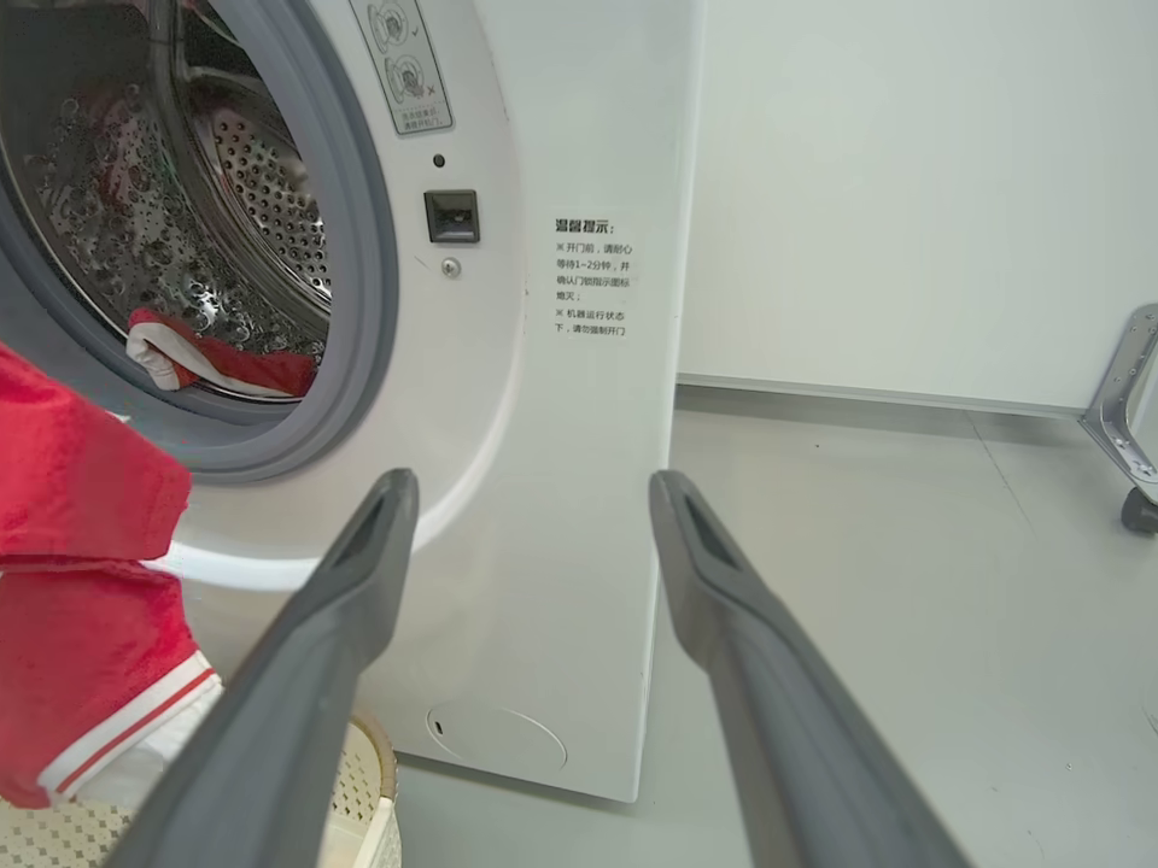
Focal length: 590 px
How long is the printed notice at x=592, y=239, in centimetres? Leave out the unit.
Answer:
4.7
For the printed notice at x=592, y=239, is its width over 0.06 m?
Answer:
No.
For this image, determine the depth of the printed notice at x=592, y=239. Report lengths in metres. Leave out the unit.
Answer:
0.220
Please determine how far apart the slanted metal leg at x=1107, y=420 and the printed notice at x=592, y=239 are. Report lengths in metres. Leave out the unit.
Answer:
0.952
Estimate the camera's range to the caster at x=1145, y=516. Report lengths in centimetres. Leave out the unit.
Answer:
68.0
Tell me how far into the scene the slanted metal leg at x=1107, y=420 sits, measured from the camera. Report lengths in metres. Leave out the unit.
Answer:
0.768
